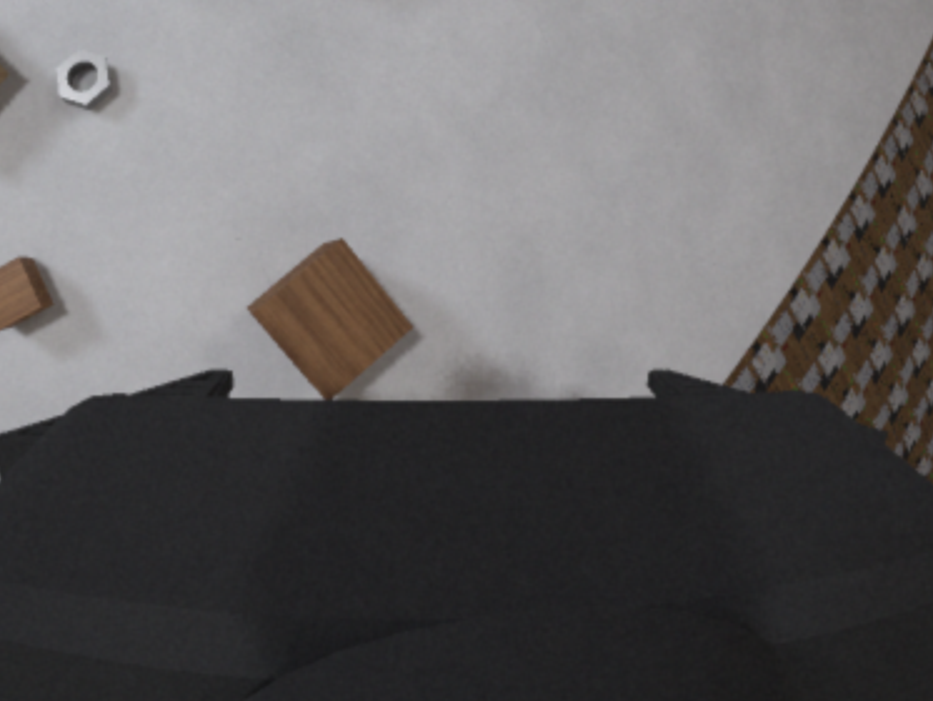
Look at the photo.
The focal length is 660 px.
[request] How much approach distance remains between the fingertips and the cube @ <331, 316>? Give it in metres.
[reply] roughly 0.142 metres
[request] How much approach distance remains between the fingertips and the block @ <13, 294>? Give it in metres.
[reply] roughly 0.128 metres
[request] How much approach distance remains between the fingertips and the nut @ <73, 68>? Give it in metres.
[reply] roughly 0.177 metres
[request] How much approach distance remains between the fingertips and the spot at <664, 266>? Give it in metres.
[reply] roughly 0.256 metres
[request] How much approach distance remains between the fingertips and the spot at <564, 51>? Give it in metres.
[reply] roughly 0.268 metres
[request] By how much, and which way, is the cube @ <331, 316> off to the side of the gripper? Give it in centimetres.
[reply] left: 4.0 centimetres
